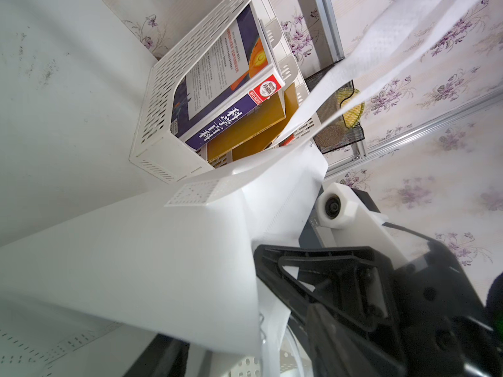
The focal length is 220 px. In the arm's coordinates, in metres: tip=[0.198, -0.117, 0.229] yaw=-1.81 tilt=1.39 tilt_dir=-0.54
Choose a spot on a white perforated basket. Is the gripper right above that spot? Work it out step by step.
White perforated basket: at (161, 154)
Where the gripper would land: (21, 359)
Gap right in the picture ~ 0.019 m
Gap up in the picture ~ 0.244 m
Picture right, in the arm's axes = (cos(yaw), sin(yaw)) = (cos(-1.81), sin(-1.81)) = (-0.237, -0.972)
Picture up, in the arm's axes = (-sin(yaw), cos(yaw)) = (0.972, -0.237)
Move = gap right * picture right + gap up * picture up = 0.019 * (-0.237, -0.972) + 0.244 * (0.972, -0.237) = (0.233, -0.076) m
New position = tip + move = (0.198, -0.117) + (0.233, -0.076) = (0.431, -0.193) m
Distance to move = sqrt(0.233**2 + (-0.076)**2) = 0.245 m
Lined up (within 0.02 m)? 0.245 >= 0.02, so no
